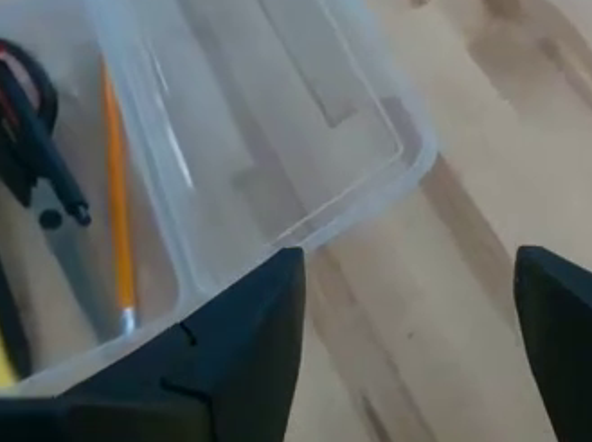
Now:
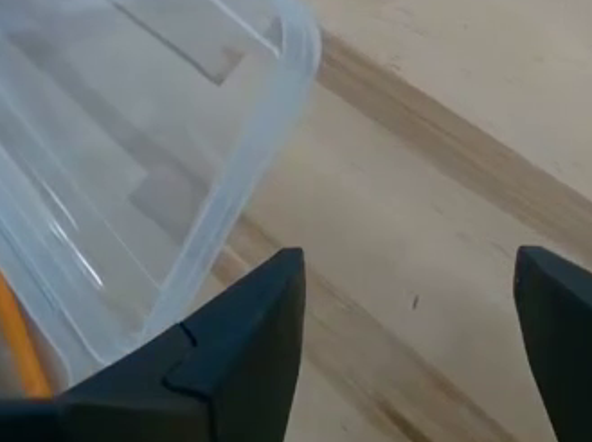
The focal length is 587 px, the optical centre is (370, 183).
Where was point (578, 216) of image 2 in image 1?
hidden
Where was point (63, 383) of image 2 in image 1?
[140, 286]
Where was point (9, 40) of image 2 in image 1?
[185, 16]
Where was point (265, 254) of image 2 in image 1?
[319, 259]
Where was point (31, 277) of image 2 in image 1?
[141, 201]
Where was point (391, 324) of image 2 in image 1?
[388, 343]
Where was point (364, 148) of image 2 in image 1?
[416, 216]
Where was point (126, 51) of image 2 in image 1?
[272, 68]
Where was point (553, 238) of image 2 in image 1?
[516, 332]
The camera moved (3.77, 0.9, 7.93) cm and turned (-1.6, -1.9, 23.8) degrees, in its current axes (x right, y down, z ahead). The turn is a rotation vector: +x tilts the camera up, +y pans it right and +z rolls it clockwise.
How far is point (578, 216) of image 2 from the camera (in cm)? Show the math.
In image 1: hidden, so can't triangulate
Depth by eye: about 18.6 cm
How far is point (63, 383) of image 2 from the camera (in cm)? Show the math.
In image 1: (140, 286)
Lens distortion: small
Without the rotation = (140, 286) rotated by (1.6, 1.9, -23.8) degrees = (219, 347)
Disparity in x = 219 - 63 = 156 px
Pixels from centre = 219 - 370 = -151 px
Depth = (focal length * move right - pixels from centre * move ahead) / disparity = (587 * 3.77 - (-151) * 7.93) / 156 = (2212.99 - (-1197.43)) / 156 = 3410.42 / 156 = 21.9 cm
